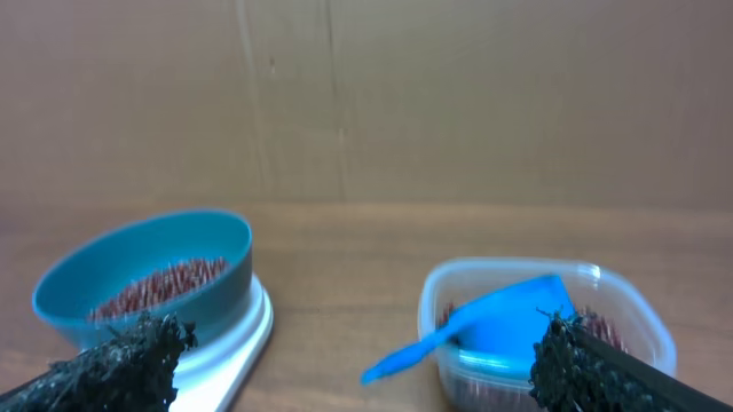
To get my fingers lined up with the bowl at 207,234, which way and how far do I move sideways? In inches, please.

left by 6.6 inches

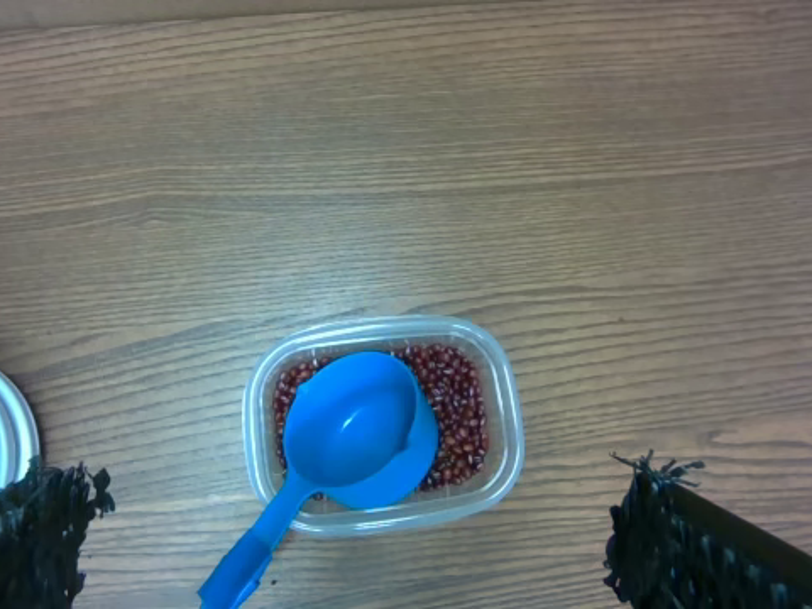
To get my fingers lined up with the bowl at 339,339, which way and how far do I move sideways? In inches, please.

left by 0.5 inches

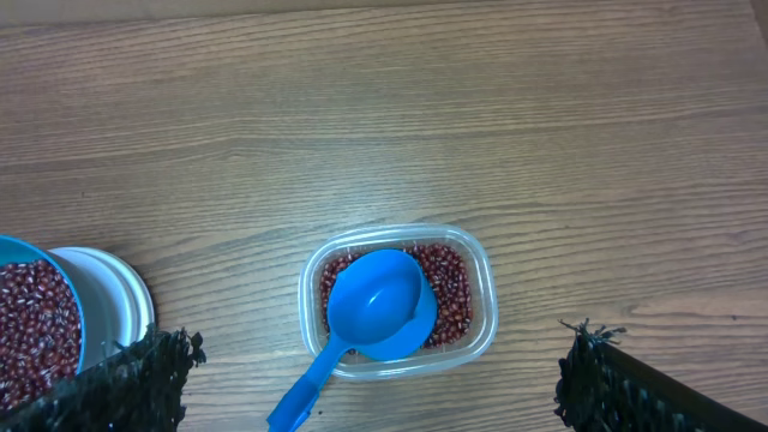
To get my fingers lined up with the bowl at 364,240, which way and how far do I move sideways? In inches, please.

left by 0.6 inches

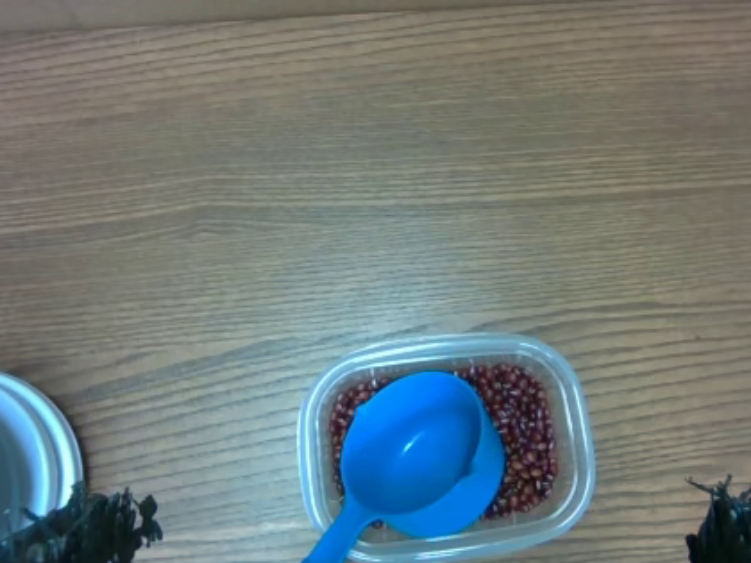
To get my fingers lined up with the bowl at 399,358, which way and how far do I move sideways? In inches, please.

left by 0.5 inches

